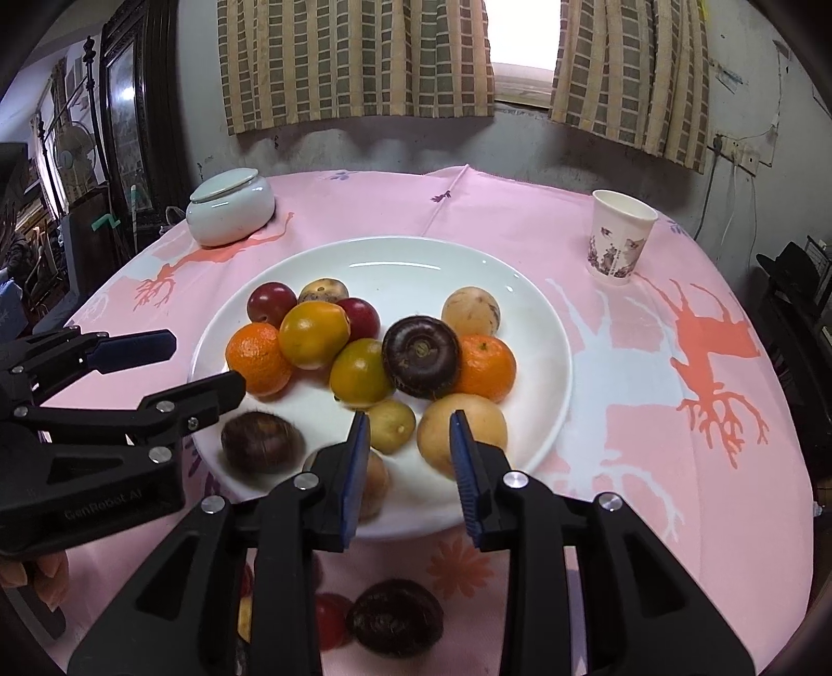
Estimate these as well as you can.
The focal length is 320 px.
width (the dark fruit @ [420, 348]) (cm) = 3.8
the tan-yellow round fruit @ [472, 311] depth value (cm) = 20.3
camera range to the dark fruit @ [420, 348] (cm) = 15.6
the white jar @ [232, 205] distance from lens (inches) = 13.4
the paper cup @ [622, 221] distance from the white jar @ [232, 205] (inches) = 17.4
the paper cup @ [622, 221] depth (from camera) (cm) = 22.7
